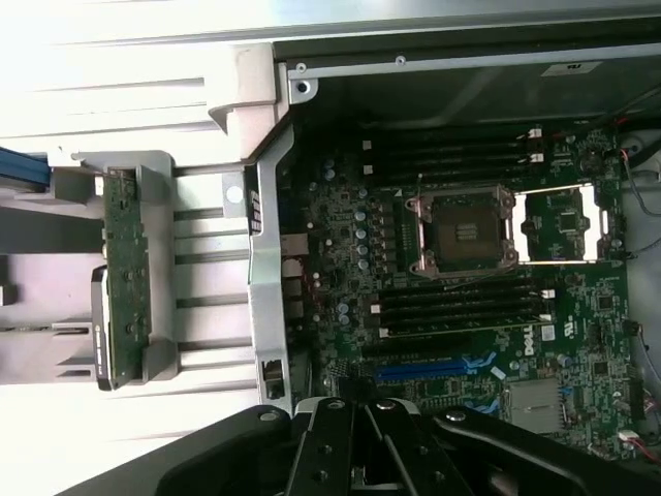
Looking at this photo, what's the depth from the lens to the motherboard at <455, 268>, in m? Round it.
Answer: 0.35m
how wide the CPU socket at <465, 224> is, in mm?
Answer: 82mm
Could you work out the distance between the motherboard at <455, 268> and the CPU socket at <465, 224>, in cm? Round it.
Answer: 4cm
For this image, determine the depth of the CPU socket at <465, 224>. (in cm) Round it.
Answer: 35cm
